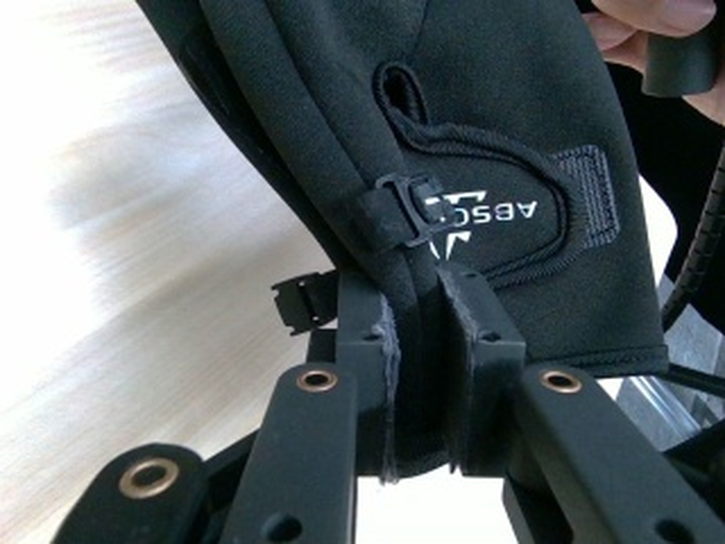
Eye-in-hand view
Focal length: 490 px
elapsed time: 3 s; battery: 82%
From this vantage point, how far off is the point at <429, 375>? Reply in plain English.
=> The depth is 3.7 inches.
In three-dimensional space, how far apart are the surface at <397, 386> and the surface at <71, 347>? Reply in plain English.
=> I'd say 4.7 inches.
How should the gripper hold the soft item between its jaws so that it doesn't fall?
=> Keep the jaws firmly closed on the fabric and move it slowly.
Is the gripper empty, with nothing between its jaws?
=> No, it isn't empty.
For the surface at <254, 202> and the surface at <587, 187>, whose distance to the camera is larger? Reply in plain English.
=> The surface at <254, 202> is more distant.
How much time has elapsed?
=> The elapsed time is 3 seconds.
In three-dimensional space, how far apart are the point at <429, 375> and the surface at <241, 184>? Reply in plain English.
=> Around 5.9 inches, point to point.
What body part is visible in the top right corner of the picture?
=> Part of a person's hand
